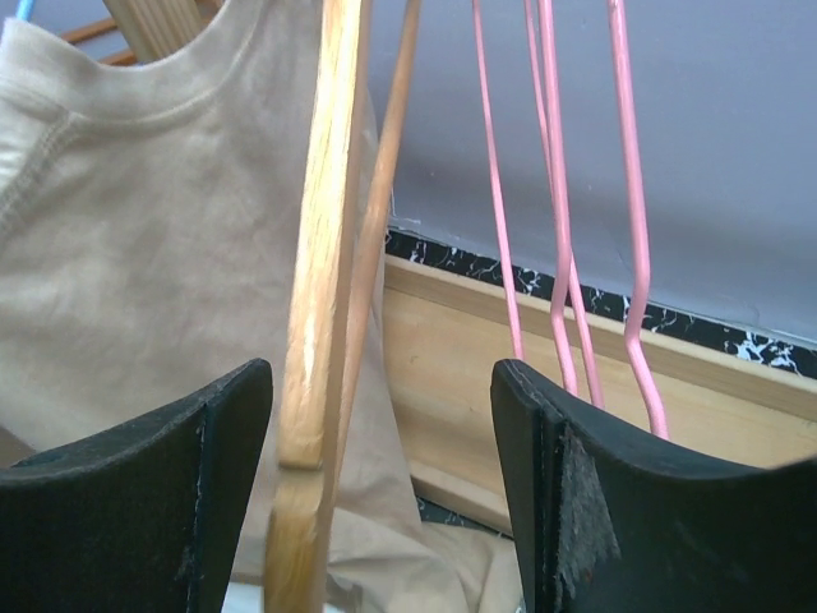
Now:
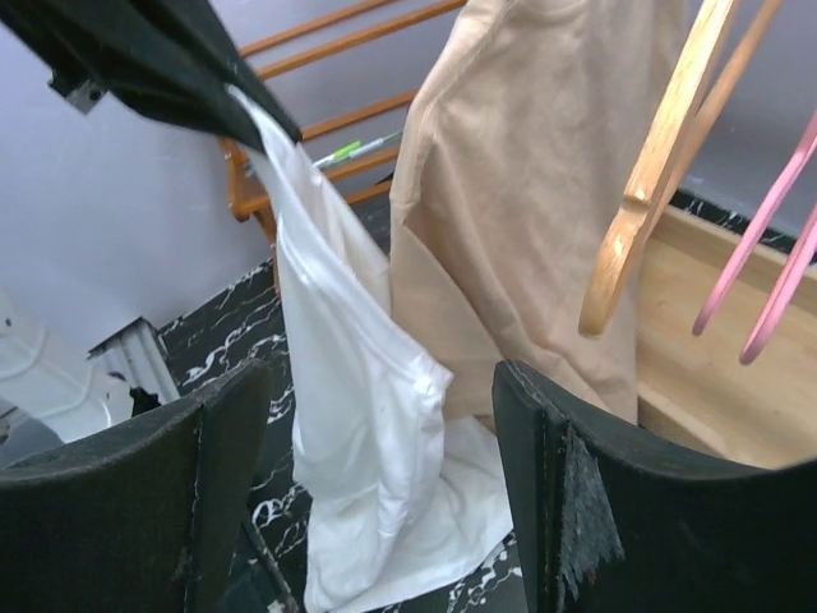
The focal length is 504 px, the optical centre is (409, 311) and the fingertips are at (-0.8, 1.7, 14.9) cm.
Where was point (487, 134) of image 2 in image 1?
[80, 299]
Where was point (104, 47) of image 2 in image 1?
out of view
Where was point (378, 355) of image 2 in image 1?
out of view
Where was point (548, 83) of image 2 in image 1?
[184, 196]
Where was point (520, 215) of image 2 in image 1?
[190, 363]
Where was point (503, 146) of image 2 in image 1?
[123, 300]
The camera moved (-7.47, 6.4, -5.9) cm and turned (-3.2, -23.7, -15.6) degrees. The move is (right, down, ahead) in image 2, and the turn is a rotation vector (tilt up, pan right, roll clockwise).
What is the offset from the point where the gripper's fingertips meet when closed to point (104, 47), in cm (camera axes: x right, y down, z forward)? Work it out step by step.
Same point in image 1: out of view, so can't triangulate
Estimated depth ≈ 18.7 cm
Right of the camera ≈ -11.5 cm
Down from the camera ≈ -9.9 cm
Offset = (right, down, depth) − fingertips = (-11.5, -9.9, 18.7) − (-0.8, 1.7, 14.9) = (-10.7, -11.6, 3.8) cm
Would the fingertips close on that exact spot? no
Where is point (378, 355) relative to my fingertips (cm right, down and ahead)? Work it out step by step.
Same point in image 1: out of view, so can't triangulate
Estimated depth ≈ 27.7 cm
Right of the camera = (x − centre x) × depth / focal length = (378 − 409) × 27.7 / 504 = -1.7 cm
Down from the camera = (y − centre y) × depth / focal length = (355 − 311) × 27.7 / 504 = 2.4 cm
Offset = (right, down, depth) − fingertips = (-1.7, 2.4, 27.7) − (-0.8, 1.7, 14.9) = (-0.9, 0.7, 12.8) cm
Would the fingertips close on that exact spot? no
